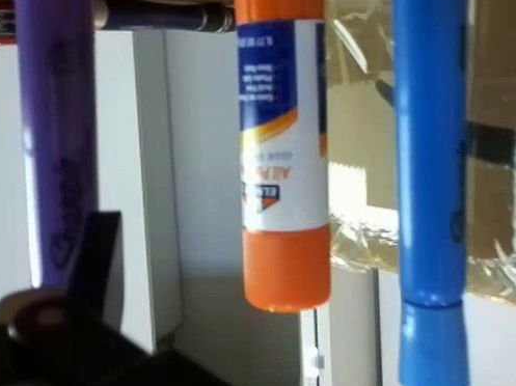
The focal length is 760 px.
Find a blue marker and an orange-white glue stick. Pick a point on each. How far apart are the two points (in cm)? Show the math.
Blue marker: at (431, 120), depth ≈ 18.7 cm
Orange-white glue stick: at (286, 131), depth ≈ 22.2 cm
Offset across the image ≈ 3.1 cm
Depth offset = 22.2 − 18.7 = 3.5 cm
Straight-line distance = √(offset across the image² + depth offset²) = √(3.1² + 3.5²) = 4.7 cm
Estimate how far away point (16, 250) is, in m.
2.518
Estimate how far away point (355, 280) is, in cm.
213.9
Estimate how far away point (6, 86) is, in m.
2.500
